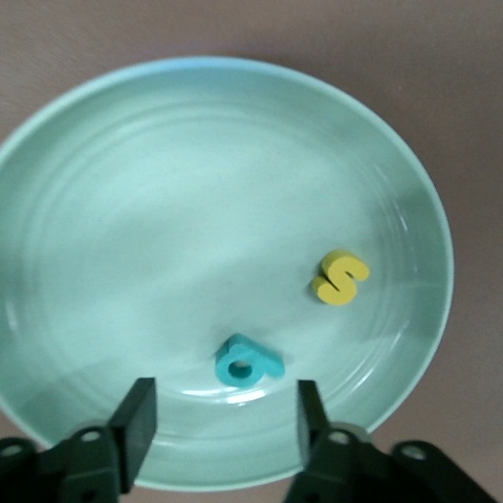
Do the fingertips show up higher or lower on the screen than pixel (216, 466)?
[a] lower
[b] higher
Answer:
[b]
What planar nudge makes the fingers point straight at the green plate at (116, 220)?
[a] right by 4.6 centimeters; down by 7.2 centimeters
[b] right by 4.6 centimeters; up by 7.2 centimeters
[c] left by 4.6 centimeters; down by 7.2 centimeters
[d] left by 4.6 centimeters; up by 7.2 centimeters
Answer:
[d]
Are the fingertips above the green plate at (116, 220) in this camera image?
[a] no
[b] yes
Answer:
[a]
